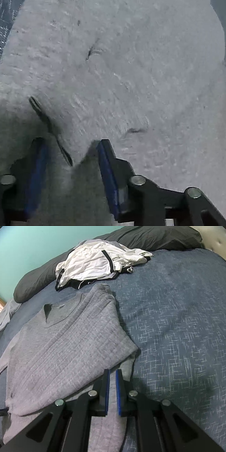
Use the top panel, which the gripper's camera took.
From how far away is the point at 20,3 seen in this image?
0.385 ft

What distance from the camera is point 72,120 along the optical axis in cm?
12.8

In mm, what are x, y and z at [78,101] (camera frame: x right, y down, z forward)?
(-24, -8, 133)

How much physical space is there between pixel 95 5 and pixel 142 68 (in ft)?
0.253

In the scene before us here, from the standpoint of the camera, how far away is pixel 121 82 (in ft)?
0.543

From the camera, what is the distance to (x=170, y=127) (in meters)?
0.206

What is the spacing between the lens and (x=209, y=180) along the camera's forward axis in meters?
0.264

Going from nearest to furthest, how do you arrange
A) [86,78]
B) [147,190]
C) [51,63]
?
[147,190]
[51,63]
[86,78]

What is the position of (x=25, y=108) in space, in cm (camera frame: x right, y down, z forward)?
(-5.3, -0.2, 10.7)

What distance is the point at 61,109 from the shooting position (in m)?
0.123

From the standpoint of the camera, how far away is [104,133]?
0.145 meters

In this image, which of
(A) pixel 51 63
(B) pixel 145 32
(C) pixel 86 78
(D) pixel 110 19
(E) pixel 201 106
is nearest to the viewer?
(A) pixel 51 63

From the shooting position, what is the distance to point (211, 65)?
1.068 ft

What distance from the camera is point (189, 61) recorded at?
262 mm

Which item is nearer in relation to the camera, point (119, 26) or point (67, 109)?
point (67, 109)

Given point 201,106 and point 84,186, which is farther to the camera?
point 201,106

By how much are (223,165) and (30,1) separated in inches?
14.91

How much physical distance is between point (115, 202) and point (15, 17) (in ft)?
0.442

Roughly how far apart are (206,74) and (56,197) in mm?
296

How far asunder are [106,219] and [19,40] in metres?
0.145

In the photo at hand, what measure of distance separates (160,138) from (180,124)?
0.046m

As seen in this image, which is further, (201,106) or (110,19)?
(201,106)

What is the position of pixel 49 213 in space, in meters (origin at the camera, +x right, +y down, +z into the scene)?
(-0.038, 0.067, 0.109)
